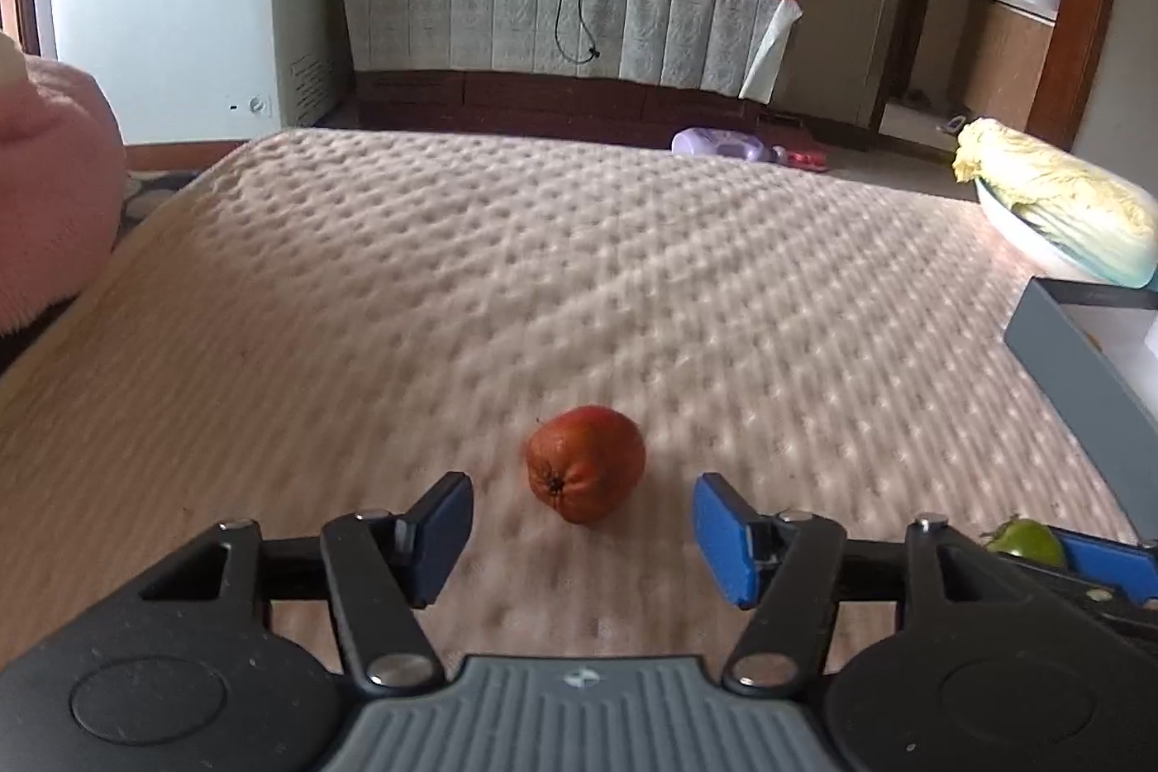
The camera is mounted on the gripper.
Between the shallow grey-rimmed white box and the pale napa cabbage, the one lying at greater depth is the pale napa cabbage.
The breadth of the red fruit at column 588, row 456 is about 36 mm.
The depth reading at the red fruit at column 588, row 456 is 171 mm.
